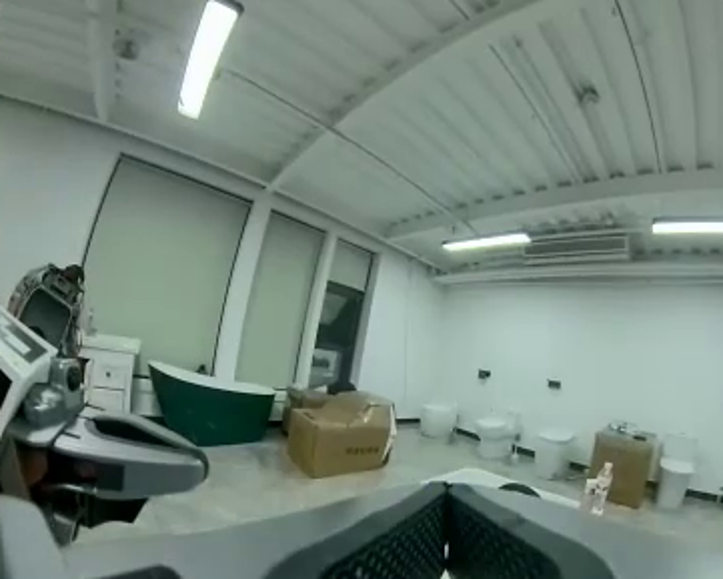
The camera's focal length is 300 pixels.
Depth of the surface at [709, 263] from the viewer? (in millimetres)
1780 millimetres
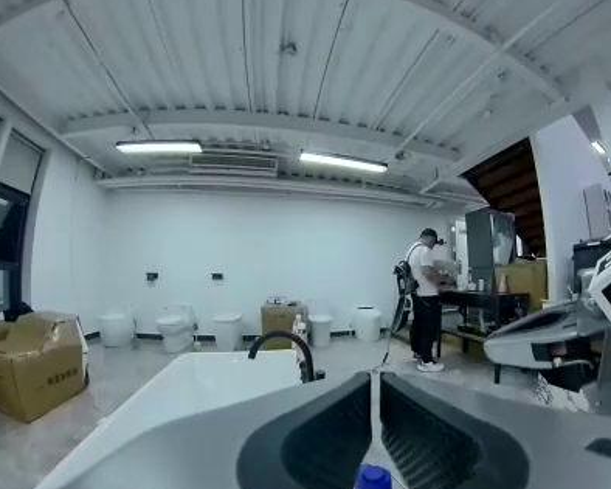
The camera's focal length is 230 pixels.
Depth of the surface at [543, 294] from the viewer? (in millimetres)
1501 millimetres
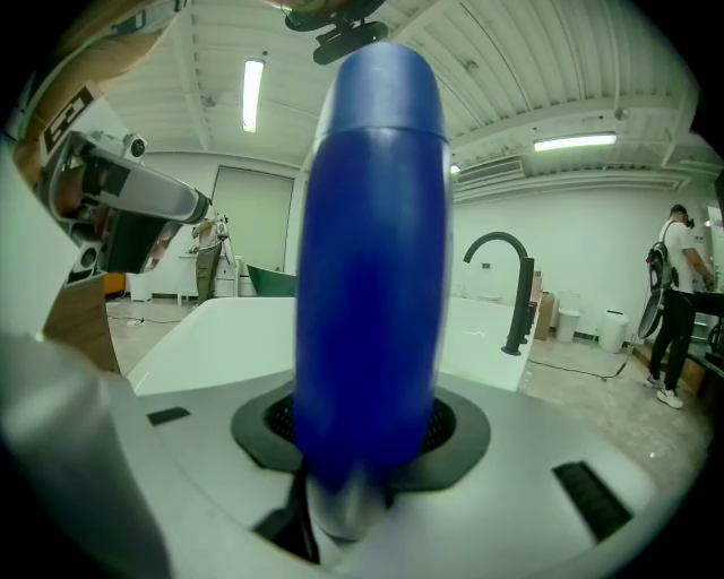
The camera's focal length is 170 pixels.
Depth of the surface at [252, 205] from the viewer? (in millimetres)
2860 millimetres
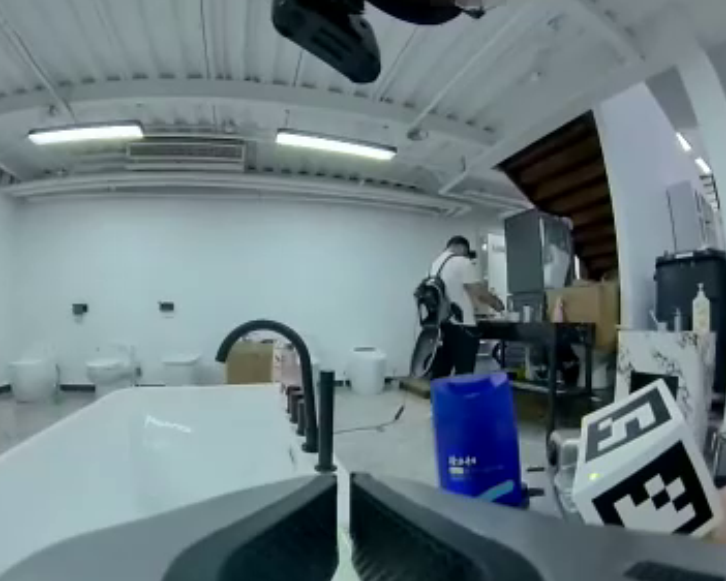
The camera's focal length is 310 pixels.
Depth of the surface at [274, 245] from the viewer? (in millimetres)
3754 millimetres
